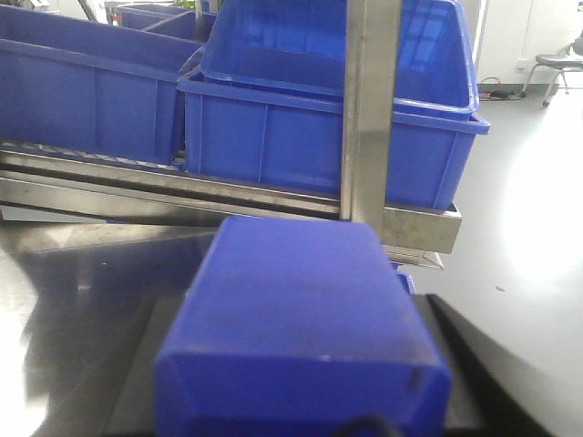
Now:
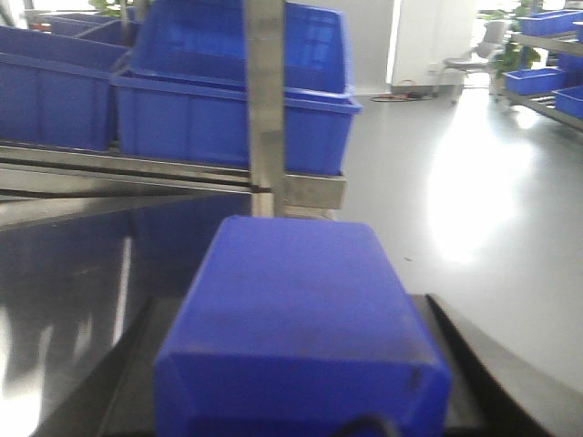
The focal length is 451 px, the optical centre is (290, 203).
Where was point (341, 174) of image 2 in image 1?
[453, 209]
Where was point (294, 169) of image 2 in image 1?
[395, 201]
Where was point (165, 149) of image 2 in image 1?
[237, 169]
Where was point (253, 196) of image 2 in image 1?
hidden
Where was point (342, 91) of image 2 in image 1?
[463, 104]
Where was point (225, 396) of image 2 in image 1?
on the gripper
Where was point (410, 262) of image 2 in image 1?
[502, 292]
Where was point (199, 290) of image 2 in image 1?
on the gripper
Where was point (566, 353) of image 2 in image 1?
out of view
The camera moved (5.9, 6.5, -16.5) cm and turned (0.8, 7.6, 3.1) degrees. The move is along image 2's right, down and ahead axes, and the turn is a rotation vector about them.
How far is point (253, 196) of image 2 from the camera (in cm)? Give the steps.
Match in image 1: hidden, so can't triangulate
Estimated depth: about 81.8 cm
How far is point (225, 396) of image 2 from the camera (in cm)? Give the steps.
Match in image 1: it moves with the camera, so can't triangulate
Estimated depth: about 6.9 cm
